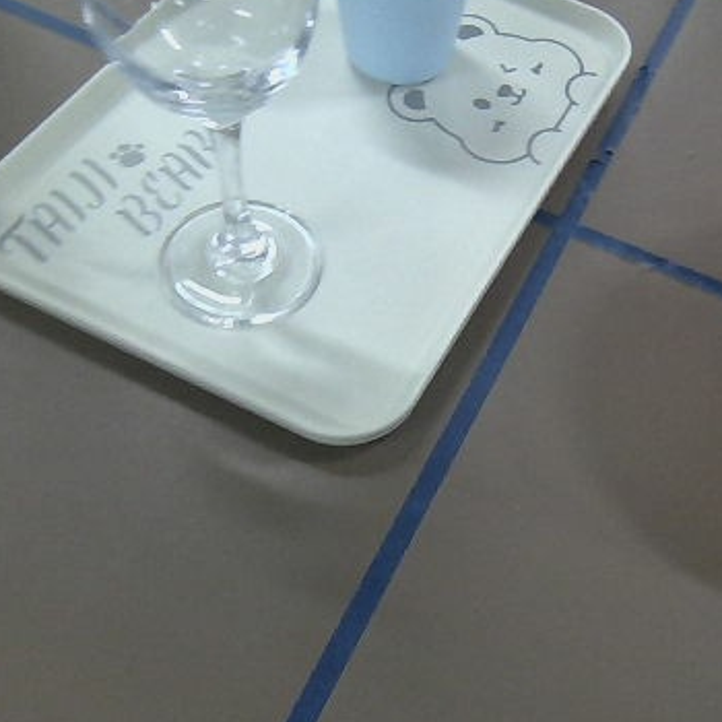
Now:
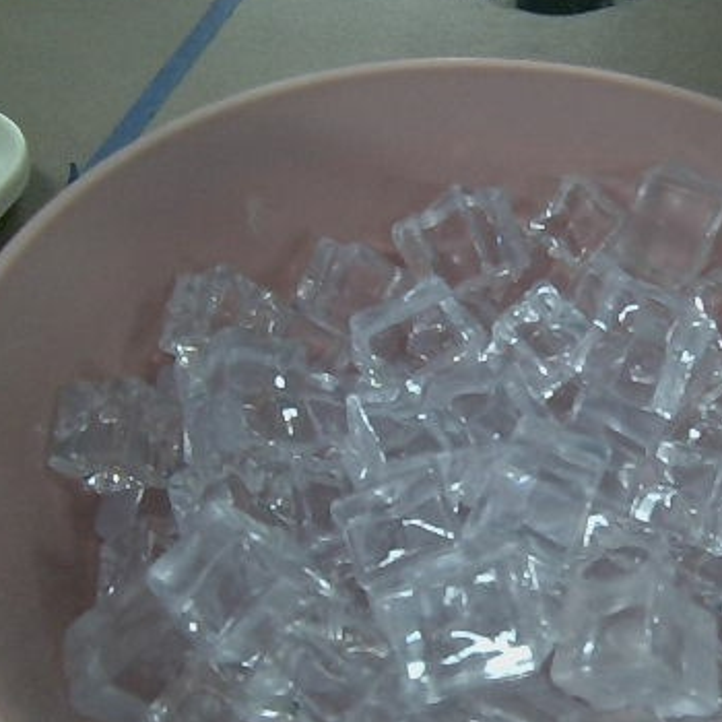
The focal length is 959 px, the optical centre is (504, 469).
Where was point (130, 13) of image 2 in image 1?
out of view
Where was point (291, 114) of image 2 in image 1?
out of view
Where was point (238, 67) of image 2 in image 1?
out of view
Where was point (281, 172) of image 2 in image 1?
out of view
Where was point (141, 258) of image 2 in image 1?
out of view
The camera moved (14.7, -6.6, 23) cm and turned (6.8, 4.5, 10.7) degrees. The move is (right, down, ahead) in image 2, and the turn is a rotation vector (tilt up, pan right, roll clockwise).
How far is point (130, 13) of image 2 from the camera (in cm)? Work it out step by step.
Match in image 1: out of view, so can't triangulate
Depth ~ 40.1 cm
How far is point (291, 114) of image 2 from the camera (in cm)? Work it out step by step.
Match in image 1: out of view, so can't triangulate
Depth ~ 21.8 cm
